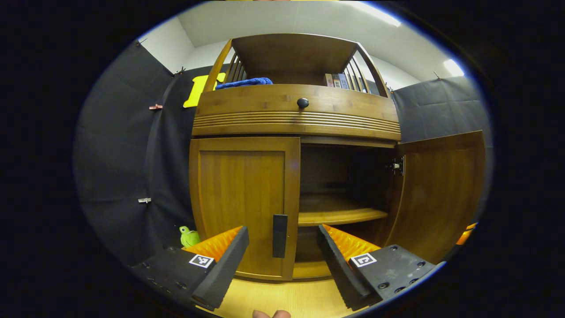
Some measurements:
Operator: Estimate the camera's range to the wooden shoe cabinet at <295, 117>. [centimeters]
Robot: 29.7 cm.
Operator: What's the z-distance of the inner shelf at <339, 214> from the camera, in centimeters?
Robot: 35.6 cm.
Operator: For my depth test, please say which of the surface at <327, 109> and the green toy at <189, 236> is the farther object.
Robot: The green toy at <189, 236>.
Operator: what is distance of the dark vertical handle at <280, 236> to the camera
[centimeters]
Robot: 27.7 cm.
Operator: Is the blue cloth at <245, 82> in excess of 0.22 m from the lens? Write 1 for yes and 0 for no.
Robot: 1
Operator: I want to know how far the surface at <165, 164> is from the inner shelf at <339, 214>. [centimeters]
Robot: 98.2 cm.
